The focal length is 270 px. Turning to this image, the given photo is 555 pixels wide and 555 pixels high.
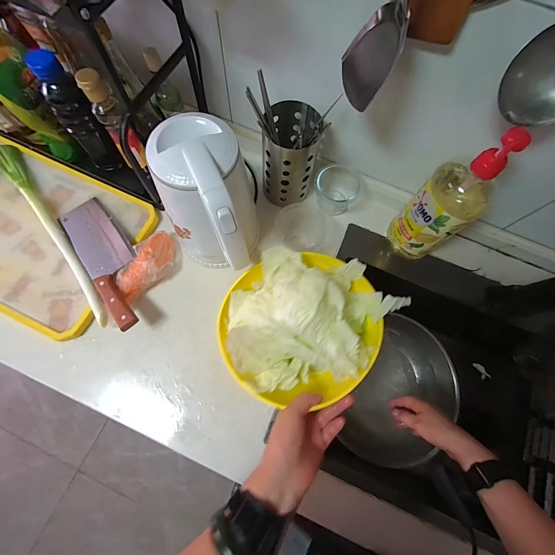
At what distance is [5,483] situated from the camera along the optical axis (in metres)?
1.14

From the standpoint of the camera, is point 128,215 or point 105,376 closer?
point 105,376

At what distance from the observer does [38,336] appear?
1.574 feet

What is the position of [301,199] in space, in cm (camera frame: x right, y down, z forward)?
(5.1, -16.7, 58.1)

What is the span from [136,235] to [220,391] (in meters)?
0.34

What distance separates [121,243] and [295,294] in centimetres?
35.4

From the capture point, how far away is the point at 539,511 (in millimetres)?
324

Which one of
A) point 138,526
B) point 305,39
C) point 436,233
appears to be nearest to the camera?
point 305,39

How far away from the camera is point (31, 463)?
1168 mm

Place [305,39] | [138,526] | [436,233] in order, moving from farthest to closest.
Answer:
[138,526] → [436,233] → [305,39]

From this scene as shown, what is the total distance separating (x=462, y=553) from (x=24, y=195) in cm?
97.6

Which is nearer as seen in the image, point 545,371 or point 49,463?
point 545,371

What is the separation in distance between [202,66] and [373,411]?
0.79 m

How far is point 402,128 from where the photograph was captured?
1.494 feet

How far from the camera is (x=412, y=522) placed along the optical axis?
0.45 meters

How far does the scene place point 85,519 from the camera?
1.10 metres

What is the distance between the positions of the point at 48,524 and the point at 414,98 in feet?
6.03

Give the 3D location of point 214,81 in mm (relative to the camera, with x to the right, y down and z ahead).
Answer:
(-120, -374, 517)

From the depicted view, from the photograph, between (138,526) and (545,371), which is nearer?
(545,371)

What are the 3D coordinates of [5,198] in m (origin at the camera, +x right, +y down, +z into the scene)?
(-0.548, -0.158, 0.547)

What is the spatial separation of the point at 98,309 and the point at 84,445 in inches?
44.38

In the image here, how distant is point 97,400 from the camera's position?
46.2 cm

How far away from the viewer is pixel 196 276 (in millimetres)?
535
